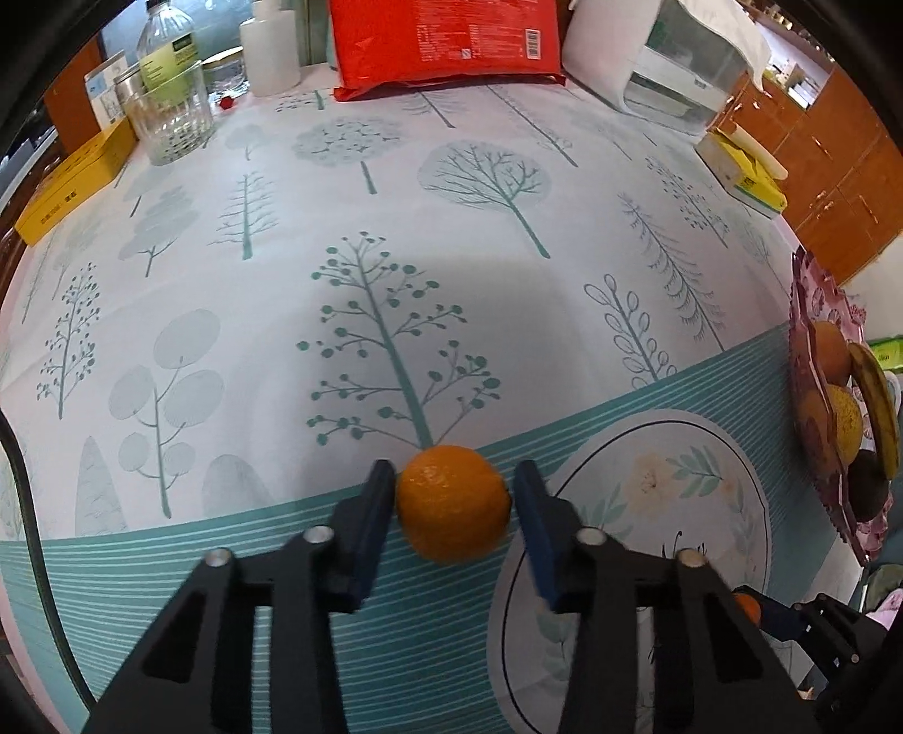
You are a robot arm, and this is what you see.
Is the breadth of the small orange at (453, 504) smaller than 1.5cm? No
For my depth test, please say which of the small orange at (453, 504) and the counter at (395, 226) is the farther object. The counter
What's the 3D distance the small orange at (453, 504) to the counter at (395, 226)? 15.3cm
